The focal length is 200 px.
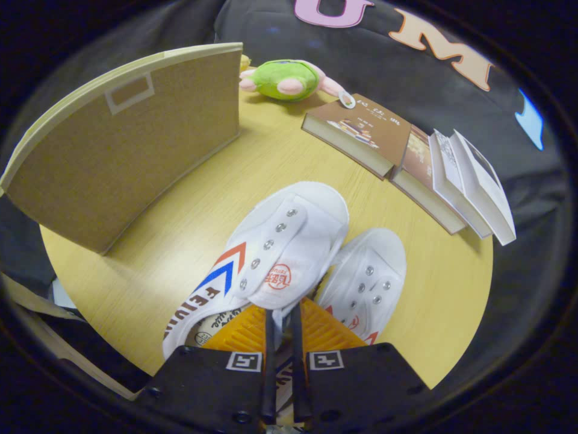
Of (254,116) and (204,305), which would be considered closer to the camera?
(204,305)

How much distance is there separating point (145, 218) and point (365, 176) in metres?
0.303

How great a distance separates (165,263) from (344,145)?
0.301 meters

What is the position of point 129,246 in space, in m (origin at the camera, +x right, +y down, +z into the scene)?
(-0.183, 0.037, 0.169)

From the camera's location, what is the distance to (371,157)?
0.268 m

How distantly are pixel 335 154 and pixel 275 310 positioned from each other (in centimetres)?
26.3

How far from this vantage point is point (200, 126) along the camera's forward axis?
0.619ft

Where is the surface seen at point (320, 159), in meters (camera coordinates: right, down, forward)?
(0.045, -0.097, 0.276)

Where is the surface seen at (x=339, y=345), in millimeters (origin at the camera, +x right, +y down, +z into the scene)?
(26, 73, 76)

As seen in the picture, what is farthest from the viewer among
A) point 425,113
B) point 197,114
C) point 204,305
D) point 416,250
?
point 425,113

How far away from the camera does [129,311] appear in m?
0.135

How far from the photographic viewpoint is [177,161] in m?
0.198

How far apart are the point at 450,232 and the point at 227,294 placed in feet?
1.166

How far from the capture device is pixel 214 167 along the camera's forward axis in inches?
9.51

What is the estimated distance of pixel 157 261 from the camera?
0.171 metres

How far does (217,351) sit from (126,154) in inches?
7.21

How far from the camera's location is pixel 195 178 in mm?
228

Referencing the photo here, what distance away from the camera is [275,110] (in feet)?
1.072

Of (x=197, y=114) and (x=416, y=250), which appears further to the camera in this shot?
(x=416, y=250)

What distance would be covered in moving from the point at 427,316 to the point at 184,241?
0.324 metres

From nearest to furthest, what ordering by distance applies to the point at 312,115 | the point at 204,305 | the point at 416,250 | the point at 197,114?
the point at 204,305, the point at 197,114, the point at 416,250, the point at 312,115

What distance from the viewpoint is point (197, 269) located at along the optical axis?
17.7cm
